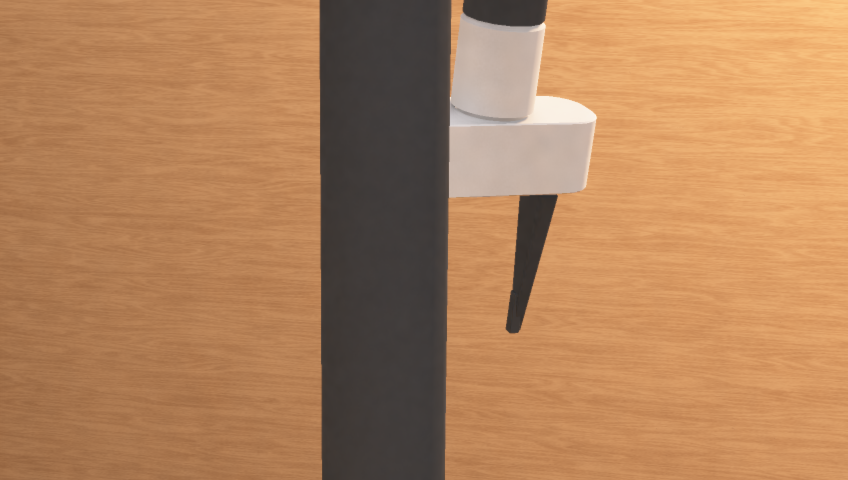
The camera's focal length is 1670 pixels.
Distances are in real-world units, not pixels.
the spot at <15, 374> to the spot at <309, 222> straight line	3.0 feet
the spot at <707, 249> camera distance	12.8 feet
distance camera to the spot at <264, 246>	13.7 feet
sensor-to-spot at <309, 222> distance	13.5 feet
